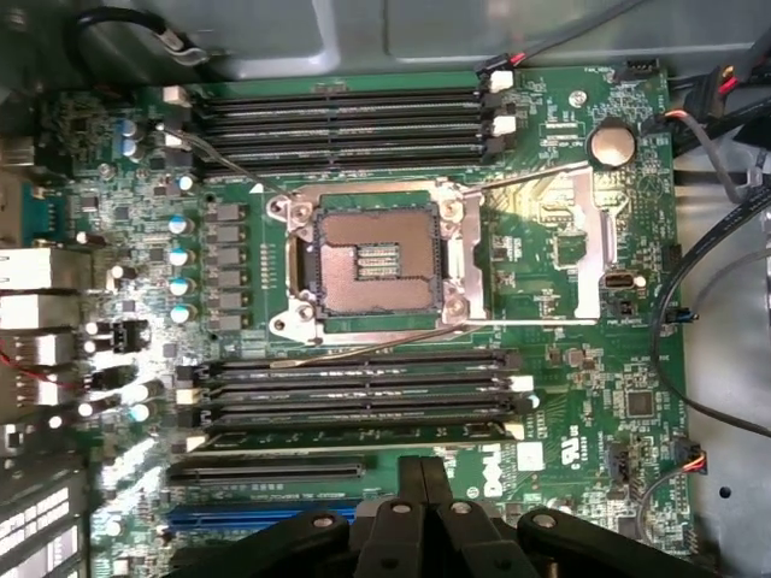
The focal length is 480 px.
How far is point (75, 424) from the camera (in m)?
0.226
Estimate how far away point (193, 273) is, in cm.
22.7
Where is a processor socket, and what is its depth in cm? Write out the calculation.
Location: (368, 258)
Endpoints: (317, 264), (439, 259)
Size in the image = √((439 - 317)² + (264 - 259)²) = 122 px
Actual size ≈ 5.7 cm
Depth = focal length · actual size / size in the image = 480 · 5.7 / 122 = 22.4 cm
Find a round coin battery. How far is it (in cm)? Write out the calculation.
Location: (610, 146)
Endpoints: (586, 142), (636, 142)
Size in the image = 636 - 586 = 50 px
Actual size ≈ 2.3 cm
Depth = focal length · actual size / size in the image = 480 · 2.3 / 50 = 22.1 cm
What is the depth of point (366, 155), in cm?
22.5
